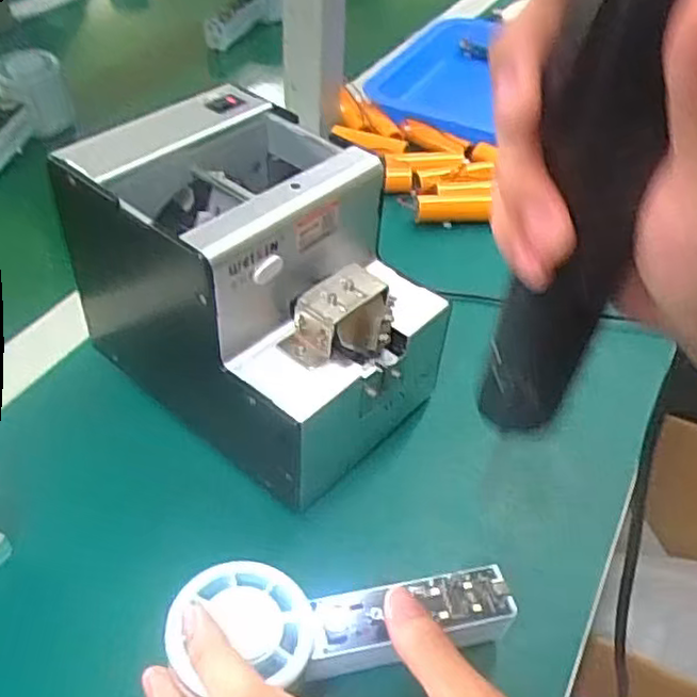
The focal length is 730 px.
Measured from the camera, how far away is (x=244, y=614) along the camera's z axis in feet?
0.964

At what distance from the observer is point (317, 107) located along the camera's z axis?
67.3cm

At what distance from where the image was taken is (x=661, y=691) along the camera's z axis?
2.428ft

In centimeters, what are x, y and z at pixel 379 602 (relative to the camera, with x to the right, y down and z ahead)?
(1.4, 11.1, 32.0)

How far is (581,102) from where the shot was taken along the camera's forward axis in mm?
192

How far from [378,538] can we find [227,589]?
0.112 metres

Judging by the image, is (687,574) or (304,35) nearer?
(304,35)

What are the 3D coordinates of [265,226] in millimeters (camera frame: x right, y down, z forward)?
(-38, -57, 341)

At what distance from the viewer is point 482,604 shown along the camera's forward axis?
328mm

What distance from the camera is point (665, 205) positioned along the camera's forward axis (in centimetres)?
19.3

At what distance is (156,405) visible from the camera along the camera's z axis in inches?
17.07

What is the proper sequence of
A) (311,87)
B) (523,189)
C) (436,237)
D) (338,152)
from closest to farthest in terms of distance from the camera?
1. (523,189)
2. (338,152)
3. (436,237)
4. (311,87)

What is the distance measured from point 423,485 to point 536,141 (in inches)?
10.41

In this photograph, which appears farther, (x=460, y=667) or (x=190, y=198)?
(x=190, y=198)

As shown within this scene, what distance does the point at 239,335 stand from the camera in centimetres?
38.4

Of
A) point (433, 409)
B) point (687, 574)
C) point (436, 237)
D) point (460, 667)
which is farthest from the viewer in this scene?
point (687, 574)

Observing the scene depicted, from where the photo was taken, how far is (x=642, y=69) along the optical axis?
0.599 feet

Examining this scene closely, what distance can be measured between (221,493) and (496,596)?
0.501 feet

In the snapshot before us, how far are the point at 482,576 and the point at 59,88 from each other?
57.3 cm

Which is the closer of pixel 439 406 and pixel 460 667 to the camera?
pixel 460 667

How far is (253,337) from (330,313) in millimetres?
49

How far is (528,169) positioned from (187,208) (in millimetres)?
255

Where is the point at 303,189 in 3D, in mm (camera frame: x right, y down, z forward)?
(-23, -80, 366)
